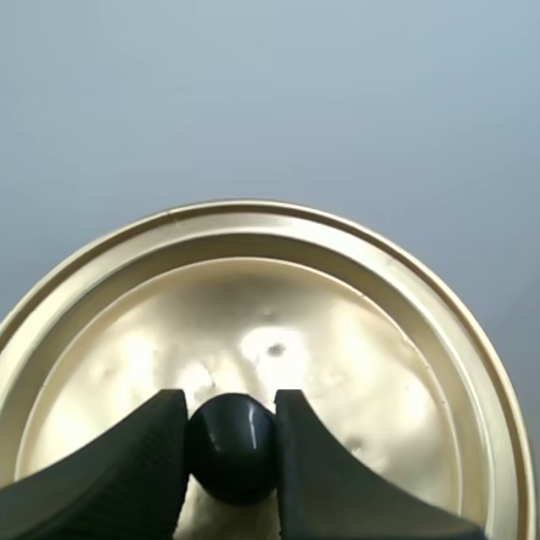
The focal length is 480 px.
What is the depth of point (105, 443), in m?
0.090
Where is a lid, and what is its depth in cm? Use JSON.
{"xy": [258, 298], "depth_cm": 16.4}
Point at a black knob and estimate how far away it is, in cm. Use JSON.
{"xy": [231, 431], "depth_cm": 11.8}
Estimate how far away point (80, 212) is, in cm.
37.3
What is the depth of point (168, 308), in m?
0.163
